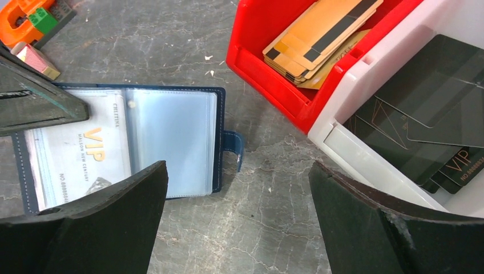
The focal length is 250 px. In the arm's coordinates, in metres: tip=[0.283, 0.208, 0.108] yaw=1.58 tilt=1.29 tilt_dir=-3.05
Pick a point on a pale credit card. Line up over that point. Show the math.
Pale credit card: pixel (79, 151)
Spot straight below the gripper: (266, 192)
Gap right in the image ~ -0.124 m
Gap up in the image ~ 0.019 m
Image right, in the arm's axes = (cos(yaw), sin(yaw)) = (cos(1.58), sin(1.58)) = (-0.009, 1.000)
Image up, in the arm's axes = (-sin(yaw), cos(yaw)) = (-1.000, -0.009)
Move = gap right * image right + gap up * image up = -0.124 * (-0.009, 1.000) + 0.019 * (-1.000, -0.009) = (-0.018, -0.124) m
Goal = tip + move = (0.283, 0.208) + (-0.018, -0.124) = (0.265, 0.084) m
Length of the move = sqrt((-0.018)**2 + (-0.124)**2) = 0.125 m
Already lined up (within 0.02 m)? 0.125 >= 0.02, so no
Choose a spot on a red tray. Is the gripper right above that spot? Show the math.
Red tray: pixel (264, 16)
Spot straight below the gripper: (266, 192)
Gap right in the image ~ 0.013 m
Gap up in the image ~ 0.162 m
Image right, in the arm's axes = (cos(yaw), sin(yaw)) = (cos(1.58), sin(1.58)) = (-0.009, 1.000)
Image up, in the arm's axes = (-sin(yaw), cos(yaw)) = (-1.000, -0.009)
Move = gap right * image right + gap up * image up = 0.013 * (-0.009, 1.000) + 0.162 * (-1.000, -0.009) = (-0.162, 0.012) m
Goal = tip + move = (0.283, 0.208) + (-0.162, 0.012) = (0.121, 0.220) m
Length of the move = sqrt((-0.162)**2 + 0.012**2) = 0.162 m
Lined up (within 0.02 m)? 0.162 >= 0.02, so no
